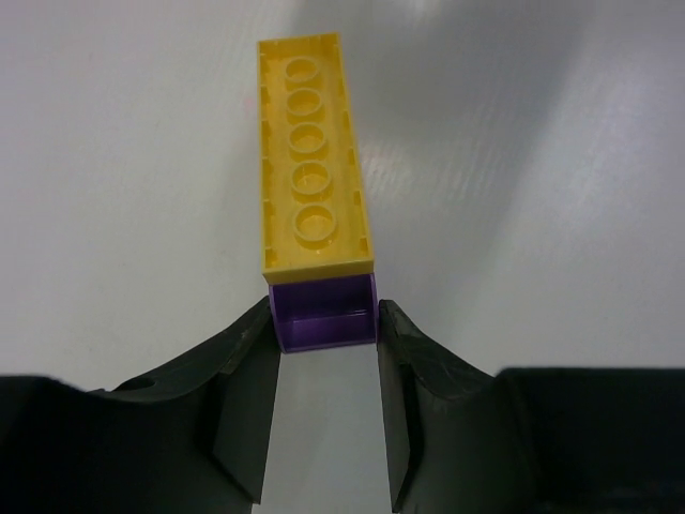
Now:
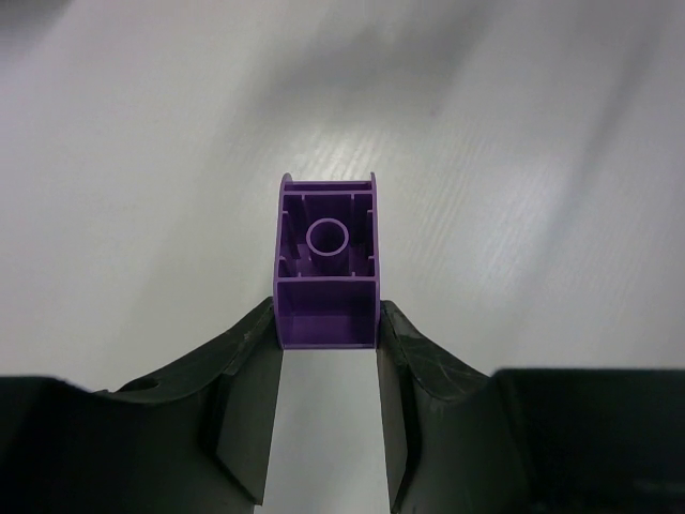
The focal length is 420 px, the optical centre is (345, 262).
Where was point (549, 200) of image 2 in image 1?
[641, 66]
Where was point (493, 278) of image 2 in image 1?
[562, 195]
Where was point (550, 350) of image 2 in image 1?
[661, 287]
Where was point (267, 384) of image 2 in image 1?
on the gripper
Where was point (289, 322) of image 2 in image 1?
moved
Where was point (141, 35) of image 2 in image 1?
out of view
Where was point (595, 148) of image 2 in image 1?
out of view
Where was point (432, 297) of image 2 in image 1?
[475, 233]
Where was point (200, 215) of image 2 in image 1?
[163, 172]
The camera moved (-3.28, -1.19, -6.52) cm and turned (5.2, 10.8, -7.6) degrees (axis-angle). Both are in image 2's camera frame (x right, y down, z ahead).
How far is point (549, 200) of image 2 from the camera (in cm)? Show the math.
In image 1: (641, 66)
Lens distortion: small
With the camera's turn undone = (641, 66) rotated by (-5.2, -10.8, 7.6) degrees = (546, 158)
Disparity in y = 158 - 200 = -42 px
Pixels from centre = 158 - 262 = -104 px
Depth = (focal length * move down - pixels from centre * move ahead) / disparity = (420 * (-1.19) - (-104) * (-6.52)) / (-42) = (-499.8 - 678.08) / (-42) = -1177.88 / (-42) = 28.0 cm
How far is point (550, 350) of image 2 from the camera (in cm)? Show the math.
In image 1: (661, 287)
Lens distortion: small
With the camera's turn undone = (661, 287) rotated by (-5.2, -10.8, 7.6) degrees = (547, 353)
Disparity in x = 547 - 550 = -3 px, too small to triangulate
Depth ≈ 27.7 cm
